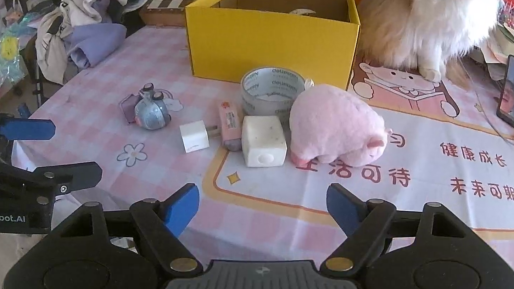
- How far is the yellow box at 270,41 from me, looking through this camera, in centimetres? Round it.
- The depth of the yellow box at 270,41 is 34 centimetres.
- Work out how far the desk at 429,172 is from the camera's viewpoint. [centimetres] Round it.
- The camera sees the desk at 429,172 at a depth of 27 centimetres.
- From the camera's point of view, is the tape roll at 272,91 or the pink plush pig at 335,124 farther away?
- For the pink plush pig at 335,124 versus the tape roll at 272,91, the deeper object is the tape roll.
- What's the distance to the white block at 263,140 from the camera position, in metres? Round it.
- Looking through the camera, the white block at 263,140 is about 0.27 metres away.
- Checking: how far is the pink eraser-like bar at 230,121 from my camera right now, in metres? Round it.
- The distance between the lens and the pink eraser-like bar at 230,121 is 0.31 metres.
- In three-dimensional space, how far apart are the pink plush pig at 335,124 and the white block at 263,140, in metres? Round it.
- The white block at 263,140 lies at a distance from the pink plush pig at 335,124 of about 0.07 metres.
